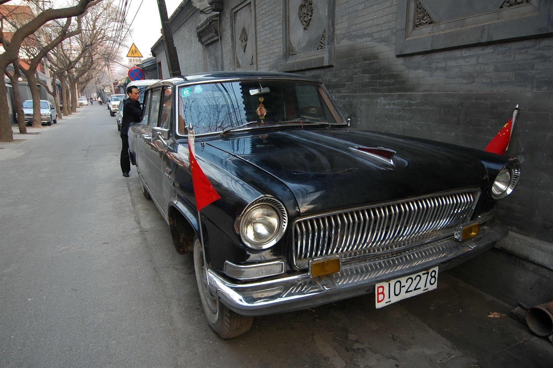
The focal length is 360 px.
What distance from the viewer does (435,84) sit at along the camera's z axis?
167 inches

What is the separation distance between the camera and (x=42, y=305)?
3033mm

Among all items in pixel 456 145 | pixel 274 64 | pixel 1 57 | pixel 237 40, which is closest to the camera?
pixel 456 145

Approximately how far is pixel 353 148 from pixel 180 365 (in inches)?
75.9

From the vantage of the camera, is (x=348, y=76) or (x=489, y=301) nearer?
(x=489, y=301)

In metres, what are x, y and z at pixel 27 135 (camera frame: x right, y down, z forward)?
(-11.62, -2.27, 16.62)

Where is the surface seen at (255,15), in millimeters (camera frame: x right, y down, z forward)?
(-568, -4481, 9500)

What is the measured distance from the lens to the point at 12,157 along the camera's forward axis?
10.5m

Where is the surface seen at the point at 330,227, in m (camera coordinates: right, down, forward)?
(0.33, 0.26, 2.15)

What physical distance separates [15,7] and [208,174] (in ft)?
71.5

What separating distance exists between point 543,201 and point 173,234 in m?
3.21

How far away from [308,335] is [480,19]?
139 inches

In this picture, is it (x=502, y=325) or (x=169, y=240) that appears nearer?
(x=502, y=325)

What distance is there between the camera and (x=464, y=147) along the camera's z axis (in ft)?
9.95

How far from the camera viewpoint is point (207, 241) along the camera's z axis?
226 cm

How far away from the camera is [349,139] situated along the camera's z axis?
304 cm

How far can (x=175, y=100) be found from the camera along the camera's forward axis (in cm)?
333

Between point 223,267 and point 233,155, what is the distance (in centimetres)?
86

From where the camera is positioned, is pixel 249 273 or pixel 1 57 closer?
pixel 249 273

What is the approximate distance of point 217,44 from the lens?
13.0m

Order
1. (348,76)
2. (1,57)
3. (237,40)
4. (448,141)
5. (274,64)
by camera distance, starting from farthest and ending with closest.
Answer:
(1,57) > (237,40) > (274,64) > (348,76) > (448,141)

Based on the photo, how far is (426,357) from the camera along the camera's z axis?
7.97ft

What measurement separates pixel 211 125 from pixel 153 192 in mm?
1594
